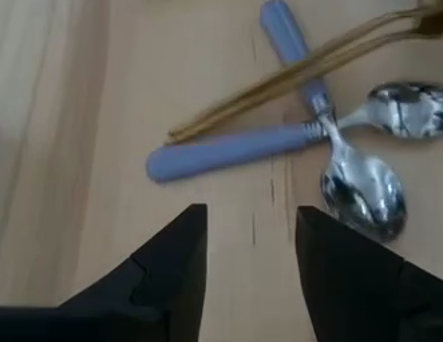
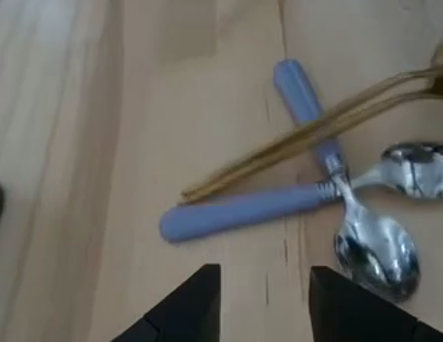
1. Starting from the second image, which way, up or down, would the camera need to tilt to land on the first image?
down
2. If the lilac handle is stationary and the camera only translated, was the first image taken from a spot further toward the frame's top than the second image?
no
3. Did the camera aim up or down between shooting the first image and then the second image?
up
